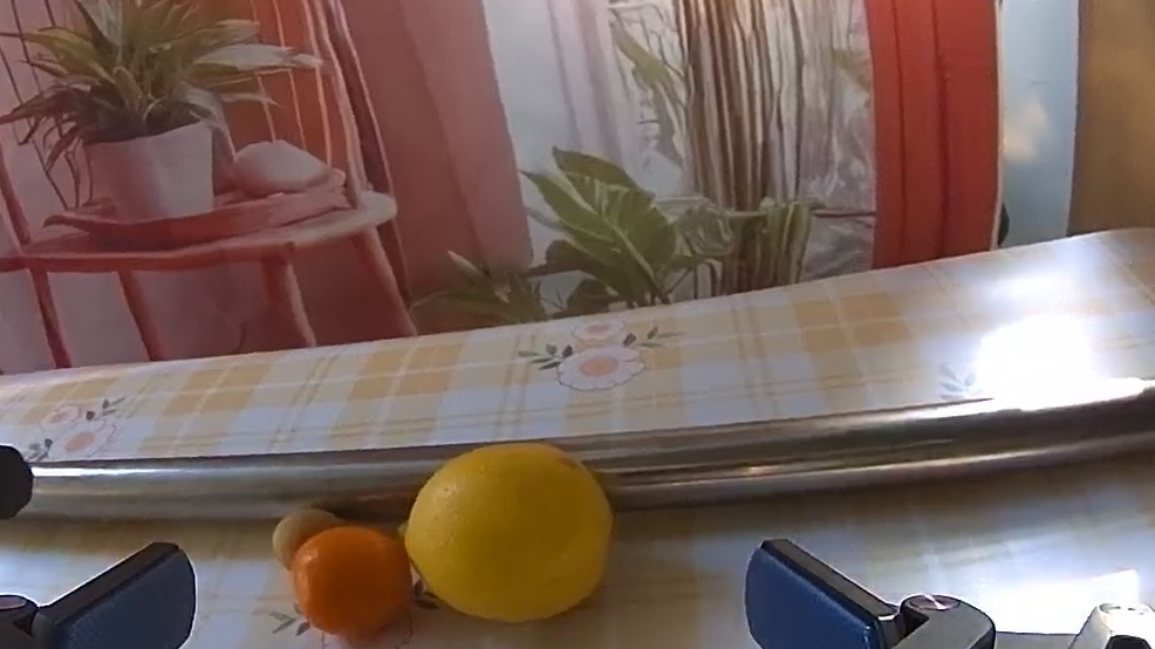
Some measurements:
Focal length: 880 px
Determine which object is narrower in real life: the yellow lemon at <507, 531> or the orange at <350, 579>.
The orange
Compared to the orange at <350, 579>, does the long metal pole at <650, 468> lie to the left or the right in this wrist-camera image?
Right
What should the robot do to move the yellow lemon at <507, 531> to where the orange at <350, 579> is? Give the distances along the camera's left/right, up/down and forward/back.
4.8 centimetres to the left, then 2.1 centimetres down, then 2.2 centimetres forward
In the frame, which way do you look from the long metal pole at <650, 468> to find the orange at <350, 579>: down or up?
Down
